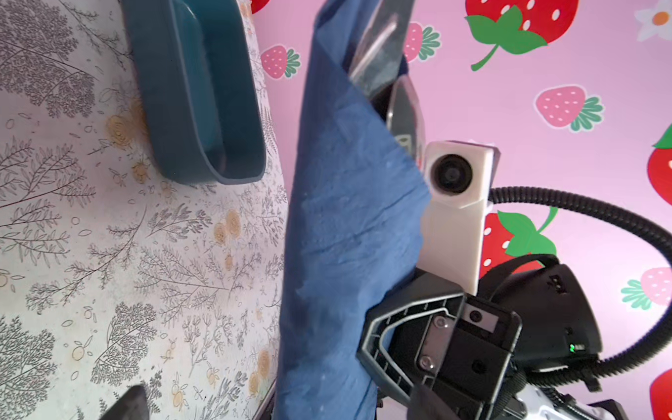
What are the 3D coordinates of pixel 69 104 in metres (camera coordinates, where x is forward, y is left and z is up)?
(0.231, 0.211, 0.079)

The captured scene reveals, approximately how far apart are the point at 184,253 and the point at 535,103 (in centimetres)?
62.3

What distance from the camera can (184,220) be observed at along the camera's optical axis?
0.351m

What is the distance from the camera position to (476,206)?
200mm

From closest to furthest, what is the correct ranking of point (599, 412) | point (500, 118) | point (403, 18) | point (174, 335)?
point (403, 18)
point (174, 335)
point (599, 412)
point (500, 118)

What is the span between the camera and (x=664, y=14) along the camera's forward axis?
1.948 ft

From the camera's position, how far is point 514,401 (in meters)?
0.325

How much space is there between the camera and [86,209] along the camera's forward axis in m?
0.234

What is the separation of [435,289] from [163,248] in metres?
0.261

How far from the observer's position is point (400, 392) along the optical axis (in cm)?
16.1

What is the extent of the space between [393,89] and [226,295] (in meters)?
0.374

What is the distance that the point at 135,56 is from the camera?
30.1 centimetres

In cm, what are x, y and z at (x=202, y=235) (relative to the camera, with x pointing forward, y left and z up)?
(37.8, 16.2, -2.9)

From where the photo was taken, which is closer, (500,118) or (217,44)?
(217,44)

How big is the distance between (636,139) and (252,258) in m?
0.636

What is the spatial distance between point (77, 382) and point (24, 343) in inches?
1.89

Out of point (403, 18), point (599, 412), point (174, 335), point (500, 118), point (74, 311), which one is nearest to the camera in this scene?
point (403, 18)

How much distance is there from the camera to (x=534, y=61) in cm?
63.4

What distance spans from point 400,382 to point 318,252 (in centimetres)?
10.3

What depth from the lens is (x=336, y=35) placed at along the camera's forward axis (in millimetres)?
82

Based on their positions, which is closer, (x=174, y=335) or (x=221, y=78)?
(x=174, y=335)

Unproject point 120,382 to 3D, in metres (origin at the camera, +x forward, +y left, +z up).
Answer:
(0.241, 0.174, -0.130)

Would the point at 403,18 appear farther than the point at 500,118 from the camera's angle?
No
